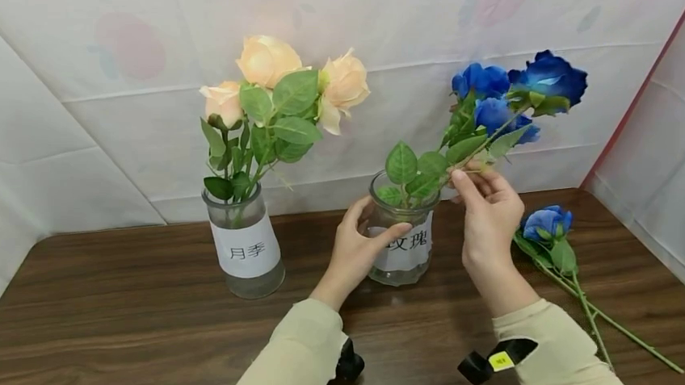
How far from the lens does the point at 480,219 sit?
39.0cm

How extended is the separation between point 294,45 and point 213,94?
0.434ft

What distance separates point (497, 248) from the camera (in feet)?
1.26

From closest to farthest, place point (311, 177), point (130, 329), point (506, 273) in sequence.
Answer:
point (506, 273)
point (130, 329)
point (311, 177)

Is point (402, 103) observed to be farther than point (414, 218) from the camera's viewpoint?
Yes

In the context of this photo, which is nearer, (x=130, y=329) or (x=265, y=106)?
(x=265, y=106)

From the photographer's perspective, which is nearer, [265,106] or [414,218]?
[265,106]

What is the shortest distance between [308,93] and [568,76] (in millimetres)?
252

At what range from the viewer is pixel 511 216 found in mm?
390

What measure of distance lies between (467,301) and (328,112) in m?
0.36

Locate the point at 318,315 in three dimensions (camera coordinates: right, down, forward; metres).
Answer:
(-0.025, 0.143, 0.398)

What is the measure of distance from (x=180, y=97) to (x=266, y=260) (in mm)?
262

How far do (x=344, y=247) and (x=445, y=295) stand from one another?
0.19 metres

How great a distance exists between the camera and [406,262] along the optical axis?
51.8 centimetres

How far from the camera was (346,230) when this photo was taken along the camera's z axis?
1.616 ft

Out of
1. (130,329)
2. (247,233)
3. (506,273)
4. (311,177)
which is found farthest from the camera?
(311,177)

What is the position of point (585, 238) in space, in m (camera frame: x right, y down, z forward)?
(0.421, 0.087, 0.653)

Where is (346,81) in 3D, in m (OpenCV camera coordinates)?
(0.004, -0.130, 0.401)

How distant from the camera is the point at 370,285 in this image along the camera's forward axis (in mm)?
573

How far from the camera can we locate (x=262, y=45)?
0.39 metres

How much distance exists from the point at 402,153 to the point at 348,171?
0.607 ft

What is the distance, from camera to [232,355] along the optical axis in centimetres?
49.2

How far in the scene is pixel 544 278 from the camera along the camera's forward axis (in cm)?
58.3
